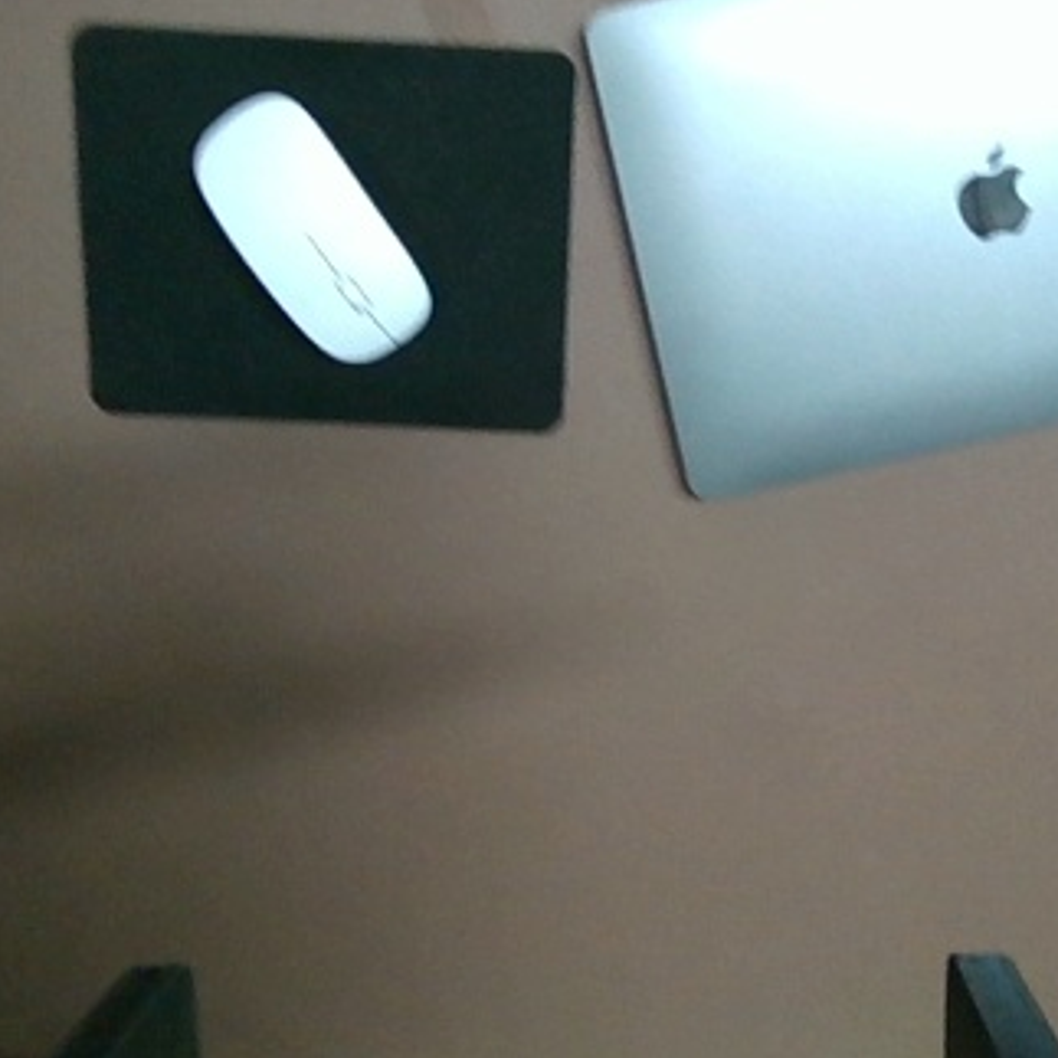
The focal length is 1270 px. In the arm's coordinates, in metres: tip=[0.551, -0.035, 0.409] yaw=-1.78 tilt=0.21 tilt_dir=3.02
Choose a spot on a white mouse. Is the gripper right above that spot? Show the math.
White mouse: at (296, 214)
Where the gripper would land: (615, 380)
Gap right in the picture ≈ -0.126 m
Gap up in the picture ≈ 0.075 m
Picture right, in the arm's axes = (cos(yaw), sin(yaw)) = (cos(-1.78), sin(-1.78)) = (-0.208, -0.978)
Picture up, in the arm's axes = (-sin(yaw), cos(yaw)) = (0.978, -0.208)
Move = gap right × picture right + gap up × picture up = -0.126 × (-0.208, -0.978) + 0.075 × (0.978, -0.208) = (0.100, 0.108) m
Goal = tip + move = (0.551, -0.035) + (0.100, 0.108) = (0.651, 0.073) m
Length of the move = √(0.100² + 0.108²) = 0.147 m
Lined up (within 0.02 m)? 0.147 ≥ 0.02, so no
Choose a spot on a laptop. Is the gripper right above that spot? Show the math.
Laptop: at (964, 185)
Where the gripper would land: (615, 380)
Gap right in the picture ≈ 0.148 m
Gap up in the picture ≈ 0.081 m
Picture right, in the arm's axes = (cos(yaw), sin(yaw)) = (cos(-1.78), sin(-1.78)) = (-0.208, -0.978)
Picture up, in the arm's axes = (-sin(yaw), cos(yaw)) = (0.978, -0.208)
Move = gap right × picture right + gap up × picture up = 0.148 × (-0.208, -0.978) + 0.081 × (0.978, -0.208) = (0.048, -0.162) m
Goal = tip + move = (0.551, -0.035) + (0.048, -0.162) = (0.599, -0.197) m
Length of the move = √(0.048² + (-0.162)²) = 0.169 m
Lined up (within 0.02 m)? 0.169 ≥ 0.02, so no
